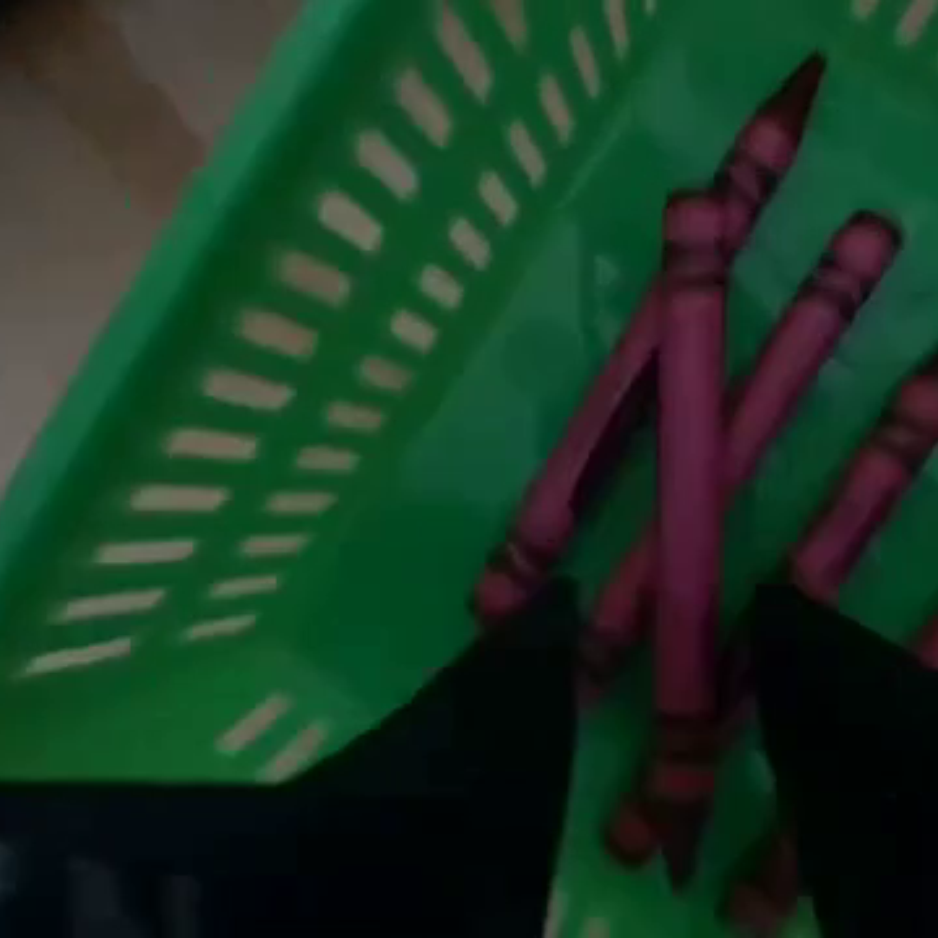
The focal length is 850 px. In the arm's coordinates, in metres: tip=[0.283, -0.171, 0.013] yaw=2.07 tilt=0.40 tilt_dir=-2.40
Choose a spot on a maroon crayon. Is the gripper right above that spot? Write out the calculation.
Maroon crayon: pixel (686, 470)
Where the gripper would land: (672, 623)
Error right in the image ≈ 0.002 m
Error up in the image ≈ 0.019 m
Image right, in the arm's axes = (cos(yaw), sin(yaw)) = (cos(2.07), sin(2.07)) = (-0.479, 0.878)
Image up, in the arm's axes = (-sin(yaw), cos(yaw)) = (-0.878, -0.479)
Move = error right × image right + error up × image up = 0.002 × (-0.479, 0.878) + 0.019 × (-0.878, -0.479) = (-0.018, -0.007) m
New position = tip + move = (0.283, -0.171) + (-0.018, -0.007) = (0.265, -0.178) m
Distance to move = √((-0.018)² + (-0.007)²) = 0.019 m
Lined up (within 0.02 m)? 0.019 < 0.02, so yes
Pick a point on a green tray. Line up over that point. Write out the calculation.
Green tray: pixel (280, 392)
Where the gripper would land: (672, 623)
Error right in the image ≈ -0.046 m
Error up in the image ≈ 0.028 m
Image right, in the arm's axes = (cos(yaw), sin(yaw)) = (cos(2.07), sin(2.07)) = (-0.479, 0.878)
Image up, in the arm's axes = (-sin(yaw), cos(yaw)) = (-0.878, -0.479)
Move = error right × image right + error up × image up = -0.046 × (-0.479, 0.878) + 0.028 × (-0.878, -0.479) = (-0.003, -0.054) m
New position = tip + move = (0.283, -0.171) + (-0.003, -0.054) = (0.280, -0.225) m
Distance to move = √((-0.003)² + (-0.054)²) = 0.054 m
Already lined up (within 0.02 m)? 0.054 ≥ 0.02, so no
